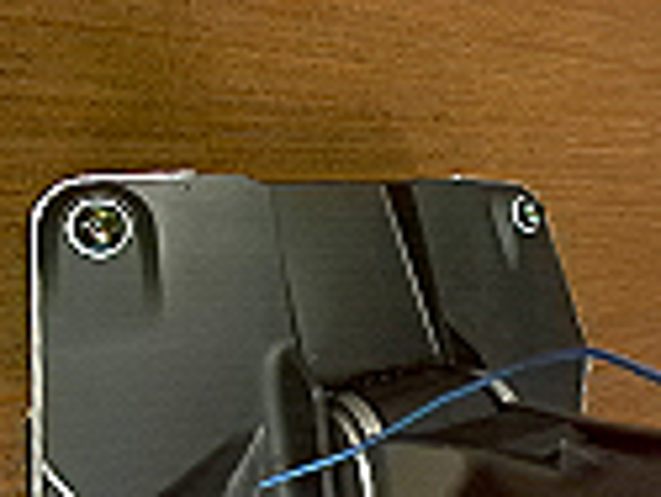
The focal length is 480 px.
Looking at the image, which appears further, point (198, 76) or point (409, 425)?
point (198, 76)

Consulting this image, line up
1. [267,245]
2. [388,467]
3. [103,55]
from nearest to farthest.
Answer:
[388,467]
[267,245]
[103,55]

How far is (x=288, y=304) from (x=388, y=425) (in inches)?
6.38

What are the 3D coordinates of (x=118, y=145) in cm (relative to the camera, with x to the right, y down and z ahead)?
(-33.2, -16.2, 75.6)

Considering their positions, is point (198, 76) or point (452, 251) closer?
point (452, 251)

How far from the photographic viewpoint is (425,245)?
1.957 feet

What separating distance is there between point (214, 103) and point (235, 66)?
0.265 ft

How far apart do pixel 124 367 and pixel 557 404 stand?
0.513 m

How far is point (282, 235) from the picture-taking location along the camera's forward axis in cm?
56.5

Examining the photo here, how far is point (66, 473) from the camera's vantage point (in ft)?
1.298

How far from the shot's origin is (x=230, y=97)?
2.728 feet

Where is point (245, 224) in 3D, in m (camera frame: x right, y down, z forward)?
(-0.090, -0.025, 0.509)

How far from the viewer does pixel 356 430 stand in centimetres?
40.9

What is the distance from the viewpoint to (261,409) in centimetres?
45.4

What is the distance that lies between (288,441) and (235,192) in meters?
0.257

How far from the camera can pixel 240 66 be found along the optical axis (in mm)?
846

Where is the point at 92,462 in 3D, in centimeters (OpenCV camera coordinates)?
(-20.0, 18.0, 40.4)

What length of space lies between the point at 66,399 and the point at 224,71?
61.4 cm

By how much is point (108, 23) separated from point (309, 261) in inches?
21.62

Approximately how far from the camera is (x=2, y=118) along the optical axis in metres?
0.694

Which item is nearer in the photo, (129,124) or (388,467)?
(388,467)

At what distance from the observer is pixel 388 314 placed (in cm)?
57.6

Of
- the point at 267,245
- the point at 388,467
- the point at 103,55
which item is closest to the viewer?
the point at 388,467
